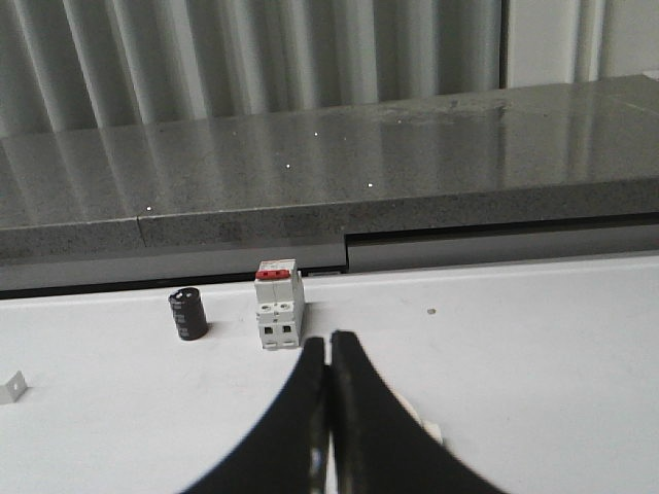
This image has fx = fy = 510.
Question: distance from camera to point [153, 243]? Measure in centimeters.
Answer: 58.0

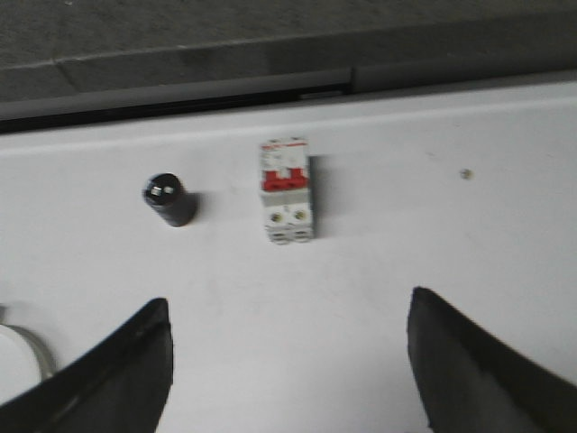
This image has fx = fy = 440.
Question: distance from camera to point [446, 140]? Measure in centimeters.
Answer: 38.9

